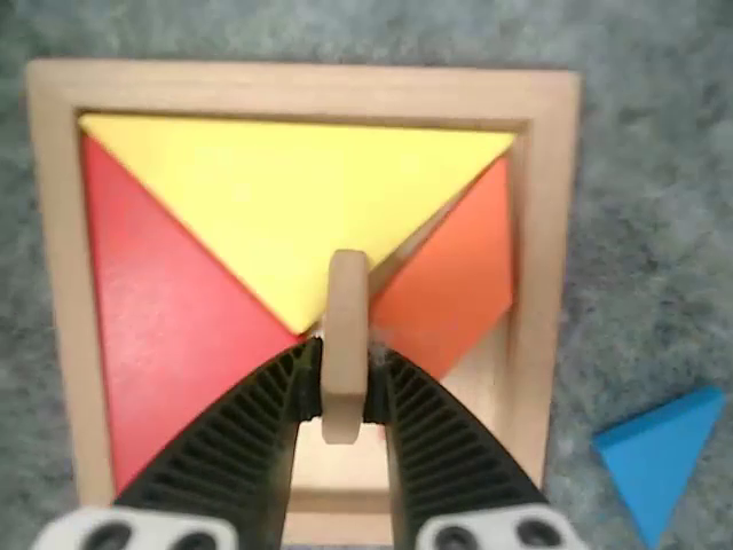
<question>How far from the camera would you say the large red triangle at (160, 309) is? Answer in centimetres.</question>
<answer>13.6</answer>
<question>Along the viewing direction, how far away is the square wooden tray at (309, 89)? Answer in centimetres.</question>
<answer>12.0</answer>
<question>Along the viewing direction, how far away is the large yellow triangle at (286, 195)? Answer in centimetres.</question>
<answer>12.6</answer>
